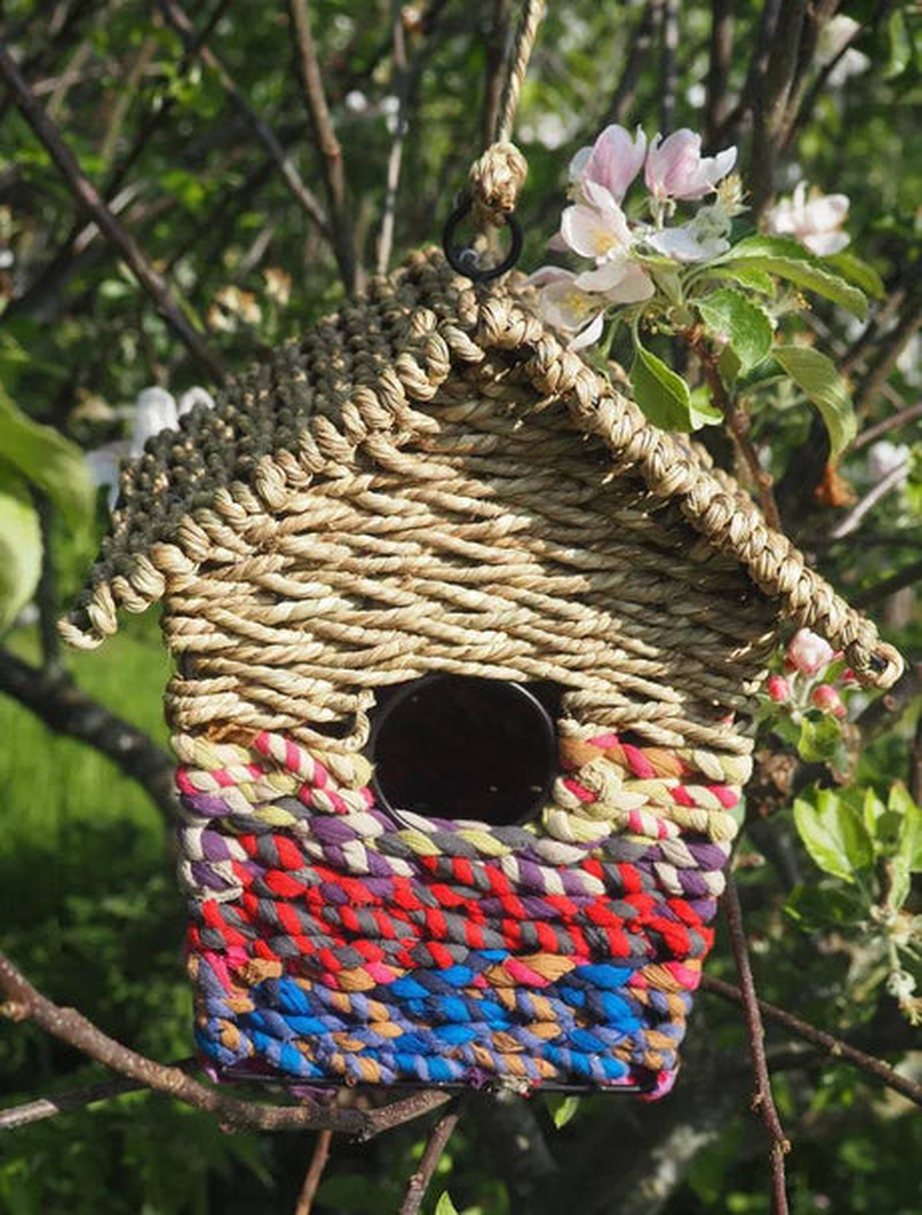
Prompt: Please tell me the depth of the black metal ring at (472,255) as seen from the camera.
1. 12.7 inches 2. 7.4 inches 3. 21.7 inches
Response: 3

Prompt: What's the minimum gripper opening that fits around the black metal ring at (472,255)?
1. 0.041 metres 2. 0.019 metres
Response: 2

